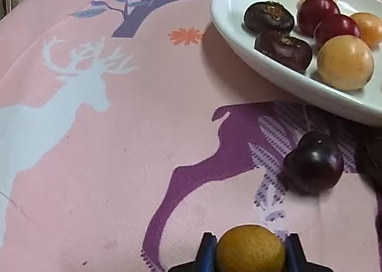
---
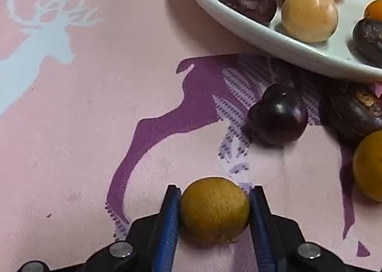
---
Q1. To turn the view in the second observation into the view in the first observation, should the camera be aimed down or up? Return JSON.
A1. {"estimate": "up"}

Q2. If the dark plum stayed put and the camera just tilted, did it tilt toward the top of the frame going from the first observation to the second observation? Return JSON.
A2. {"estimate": "no"}

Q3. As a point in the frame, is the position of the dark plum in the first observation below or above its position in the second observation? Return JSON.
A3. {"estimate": "below"}

